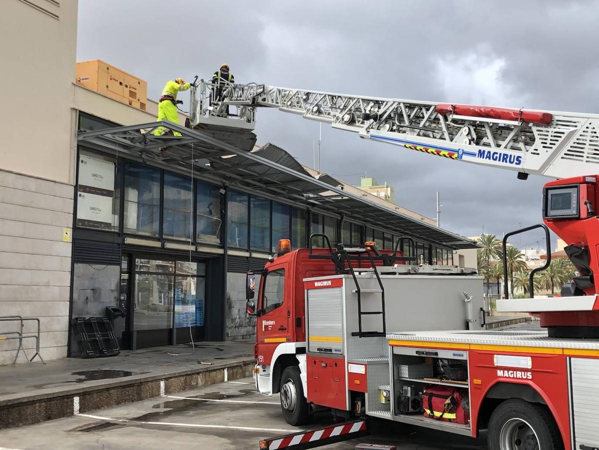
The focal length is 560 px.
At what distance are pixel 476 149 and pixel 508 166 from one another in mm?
588

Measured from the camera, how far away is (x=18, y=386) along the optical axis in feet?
32.4

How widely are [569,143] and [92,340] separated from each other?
11.8 m

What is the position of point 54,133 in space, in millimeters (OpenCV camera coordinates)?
(-6112, -2276, 14008)

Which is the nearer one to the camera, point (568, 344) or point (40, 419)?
point (568, 344)

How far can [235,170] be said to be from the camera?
1822 centimetres

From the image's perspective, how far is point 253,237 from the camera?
21047 mm

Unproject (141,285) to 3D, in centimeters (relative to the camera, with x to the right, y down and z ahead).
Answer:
(-468, 178, 1662)

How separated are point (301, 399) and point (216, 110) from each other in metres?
8.63

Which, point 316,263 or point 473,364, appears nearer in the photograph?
point 473,364

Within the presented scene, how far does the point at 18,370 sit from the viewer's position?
467 inches

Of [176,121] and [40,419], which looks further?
[176,121]

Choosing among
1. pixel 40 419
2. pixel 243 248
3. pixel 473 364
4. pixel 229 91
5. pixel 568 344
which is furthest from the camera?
pixel 243 248

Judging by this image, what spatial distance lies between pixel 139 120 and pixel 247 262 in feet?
21.5

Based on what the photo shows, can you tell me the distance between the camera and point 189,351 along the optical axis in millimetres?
15961

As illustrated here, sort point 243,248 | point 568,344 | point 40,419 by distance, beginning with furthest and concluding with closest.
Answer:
point 243,248 > point 40,419 > point 568,344

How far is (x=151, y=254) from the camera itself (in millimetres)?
17000

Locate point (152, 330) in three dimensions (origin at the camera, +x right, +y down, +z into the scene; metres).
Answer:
(-4.41, 3.16, 16.78)

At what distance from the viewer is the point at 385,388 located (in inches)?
277

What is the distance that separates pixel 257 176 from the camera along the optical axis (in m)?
19.1

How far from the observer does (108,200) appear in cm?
1523

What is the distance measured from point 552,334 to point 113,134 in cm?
1178

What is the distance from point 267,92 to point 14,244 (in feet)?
22.8
